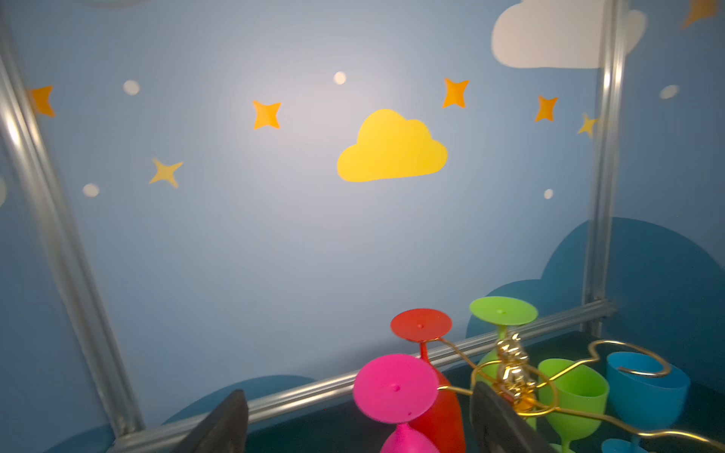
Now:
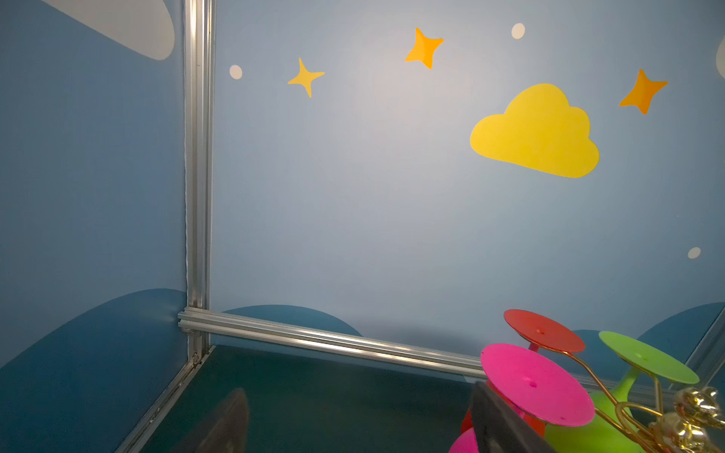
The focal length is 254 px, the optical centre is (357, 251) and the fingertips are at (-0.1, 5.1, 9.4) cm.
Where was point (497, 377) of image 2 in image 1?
[362, 397]
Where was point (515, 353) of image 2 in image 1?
[384, 364]
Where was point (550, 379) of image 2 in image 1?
[412, 376]
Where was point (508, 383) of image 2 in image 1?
[371, 399]
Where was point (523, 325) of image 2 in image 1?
[405, 327]
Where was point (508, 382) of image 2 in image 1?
[371, 398]
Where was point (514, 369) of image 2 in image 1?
[382, 381]
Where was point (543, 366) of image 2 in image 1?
[409, 365]
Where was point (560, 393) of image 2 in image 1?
[417, 387]
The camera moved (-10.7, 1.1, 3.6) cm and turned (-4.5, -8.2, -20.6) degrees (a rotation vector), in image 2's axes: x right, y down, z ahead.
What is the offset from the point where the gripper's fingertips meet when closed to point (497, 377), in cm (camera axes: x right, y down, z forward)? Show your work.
In image 1: (362, 397)
Lens distortion: small
Without the rotation = (362, 397) rotated by (4.5, 8.2, 20.6) degrees = (351, 371)
Shift in x = 351 - 497 = -146 px
Pixels from centre = 351 - 357 = -6 px
Depth = (focal length * move right - pixels from centre * move ahead) / shift = (254 * (-10.7) - (-6) * 3.6) / (-146) = (-2717.8 - (-21.6)) / (-146) = -2696.2 / (-146) = 18.5 cm
Right of the camera ≈ 10.2 cm
Down from the camera ≈ 8.5 cm
From the fingertips = (right, down, depth) - fingertips = (10.2, 8.5, 18.5) - (-0.1, 5.1, 9.4) = (10.3, 3.4, 9.1) cm
Between the fingers? no
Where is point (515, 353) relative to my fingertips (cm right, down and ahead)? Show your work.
In image 1: (384, 364)
Lens distortion: small
Without the rotation = (384, 364) rotated by (4.5, 8.2, 20.6) degrees = (382, 351)
Shift in x = 382 - 515 = -133 px
Pixels from centre = 382 - 357 = 25 px
Depth = (focal length * move right - pixels from centre * move ahead) / shift = (254 * (-10.7) - 25 * 3.6) / (-133) = (-2717.8 - 90) / (-133) = -2807.8 / (-133) = 21.1 cm
Right of the camera ≈ 13.1 cm
Down from the camera ≈ 7.9 cm
From the fingertips = (right, down, depth) - fingertips = (13.1, 7.9, 21.1) - (-0.1, 5.1, 9.4) = (13.2, 2.8, 11.7) cm
Between the fingers? no
